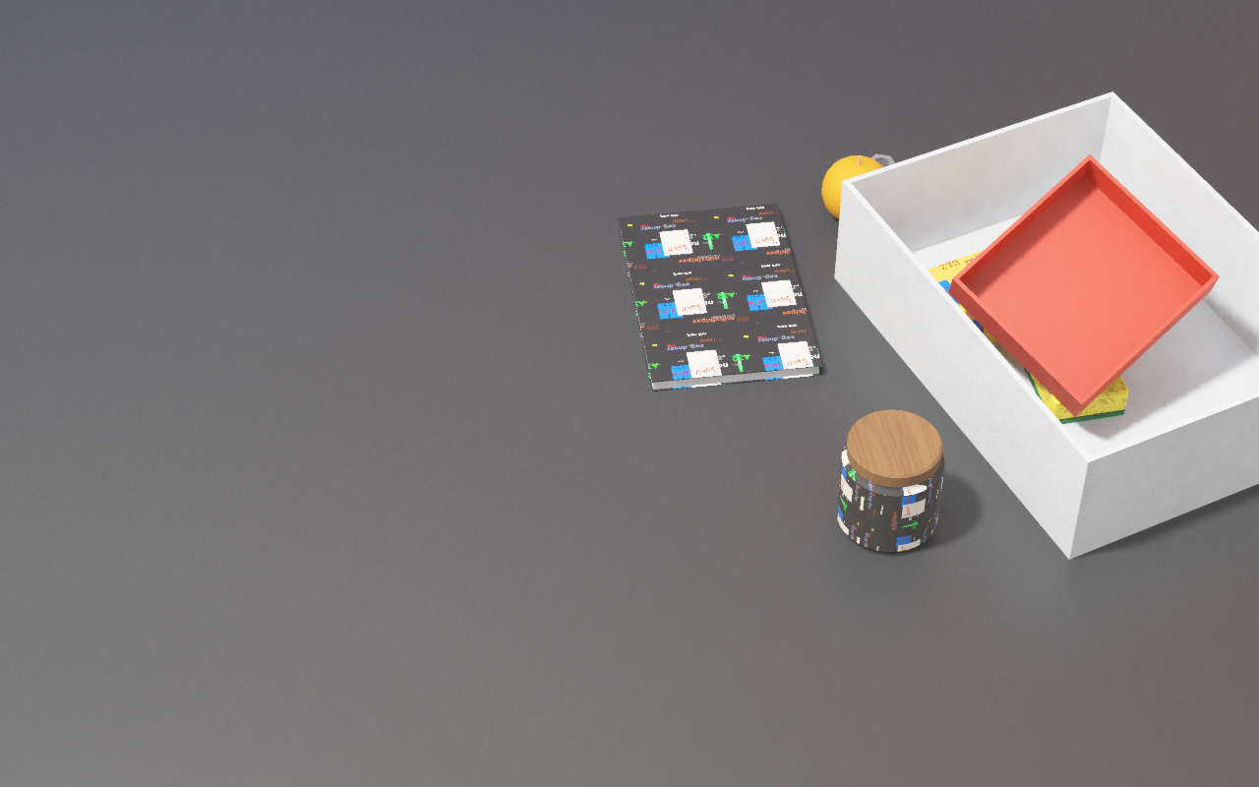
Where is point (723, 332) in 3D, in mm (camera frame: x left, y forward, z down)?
(-87, 2256, -57)

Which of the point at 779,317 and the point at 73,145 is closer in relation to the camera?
the point at 779,317

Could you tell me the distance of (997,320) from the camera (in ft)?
7.037

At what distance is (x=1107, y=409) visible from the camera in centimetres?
218.3

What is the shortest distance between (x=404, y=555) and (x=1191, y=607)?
0.665m

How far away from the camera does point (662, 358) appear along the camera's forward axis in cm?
223.1

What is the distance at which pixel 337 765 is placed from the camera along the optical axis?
1920 millimetres

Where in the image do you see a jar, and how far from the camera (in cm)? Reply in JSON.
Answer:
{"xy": [890, 481], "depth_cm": 201.7}

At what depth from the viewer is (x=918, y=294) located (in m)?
2.177

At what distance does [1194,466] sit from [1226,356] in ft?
0.701

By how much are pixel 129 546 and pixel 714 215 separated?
662 millimetres

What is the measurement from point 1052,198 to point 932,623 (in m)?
0.425

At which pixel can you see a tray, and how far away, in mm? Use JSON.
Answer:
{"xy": [1082, 284], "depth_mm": 2190}

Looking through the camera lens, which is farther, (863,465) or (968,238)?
(968,238)

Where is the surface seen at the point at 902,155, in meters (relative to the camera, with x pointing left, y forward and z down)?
(-0.276, 2.459, -0.240)

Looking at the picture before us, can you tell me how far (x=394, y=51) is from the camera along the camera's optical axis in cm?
258.1

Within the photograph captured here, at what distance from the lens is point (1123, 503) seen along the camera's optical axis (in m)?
2.057

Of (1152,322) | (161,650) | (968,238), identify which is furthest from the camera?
(968,238)

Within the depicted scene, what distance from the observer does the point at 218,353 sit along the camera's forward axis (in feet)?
7.391
